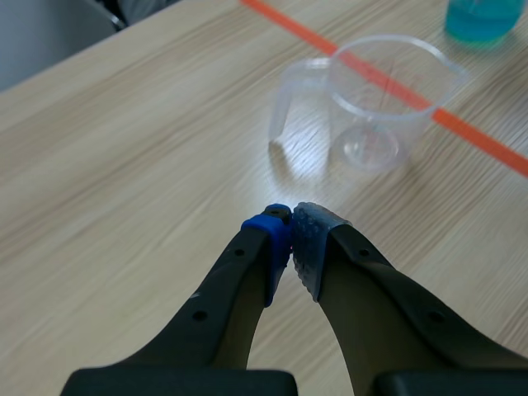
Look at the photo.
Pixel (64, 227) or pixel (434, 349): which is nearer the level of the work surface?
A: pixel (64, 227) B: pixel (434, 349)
A
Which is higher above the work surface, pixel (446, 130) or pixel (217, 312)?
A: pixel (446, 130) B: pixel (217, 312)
B
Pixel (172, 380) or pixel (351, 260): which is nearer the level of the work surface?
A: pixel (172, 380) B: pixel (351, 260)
B
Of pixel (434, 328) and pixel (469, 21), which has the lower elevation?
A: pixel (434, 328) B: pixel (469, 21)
B
